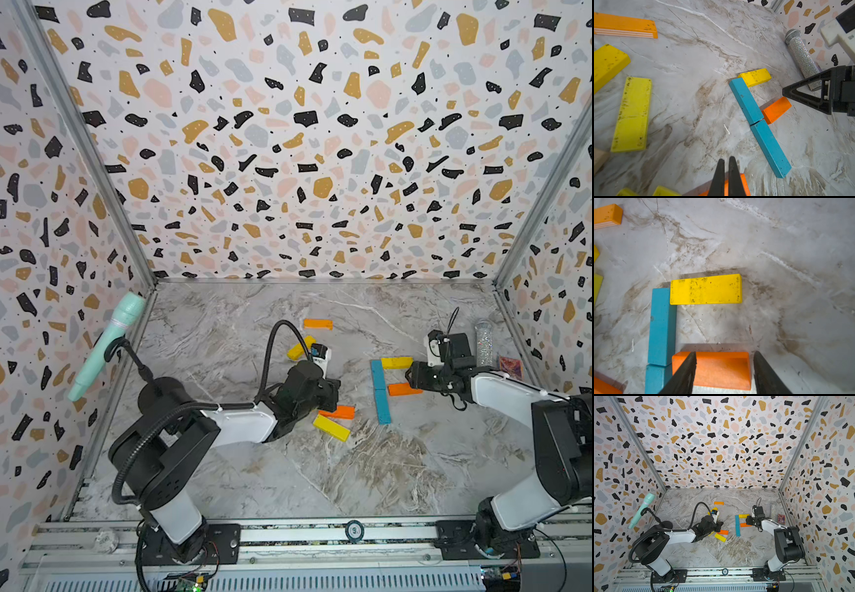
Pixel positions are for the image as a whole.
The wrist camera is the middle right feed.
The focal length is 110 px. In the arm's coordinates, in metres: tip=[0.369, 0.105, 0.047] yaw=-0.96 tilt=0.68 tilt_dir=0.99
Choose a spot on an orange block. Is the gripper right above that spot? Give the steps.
Orange block: pixel (716, 371)
Going straight down, the gripper lands at: (733, 347)
Error right in the image ≈ -0.015 m
Error up in the image ≈ -0.019 m
Image right, in the arm's axes = (cos(yaw), sin(yaw)) = (cos(-0.96), sin(-0.96)) = (0.574, -0.819)
Image up, in the arm's axes = (-sin(yaw), cos(yaw)) = (0.819, 0.574)
Move = error right × image right + error up × image up = -0.015 × (0.574, -0.819) + (-0.019) × (0.819, 0.574) = (-0.024, 0.001) m
New position = tip + move = (0.369, 0.105) + (-0.024, 0.001) = (0.345, 0.106) m
Distance to move = √((-0.024)² + 0.001²) = 0.024 m
Lined up (within 0.02 m)? 0.024 ≥ 0.02, so no
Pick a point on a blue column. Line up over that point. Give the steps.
Blue column: pixel (662, 325)
Going straight down, the gripper lands at: (733, 347)
Error right in the image ≈ -0.086 m
Error up in the image ≈ 0.021 m
Image right, in the arm's axes = (cos(yaw), sin(yaw)) = (cos(-0.96), sin(-0.96)) = (0.574, -0.819)
Image up, in the arm's axes = (-sin(yaw), cos(yaw)) = (0.819, 0.574)
Move = error right × image right + error up × image up = -0.086 × (0.574, -0.819) + 0.021 × (0.819, 0.574) = (-0.032, 0.082) m
New position = tip + move = (0.369, 0.105) + (-0.032, 0.082) = (0.337, 0.187) m
Distance to move = √((-0.032)² + 0.082²) = 0.088 m
Lined up before the move (within 0.02 m)? 0.088 ≥ 0.02, so no
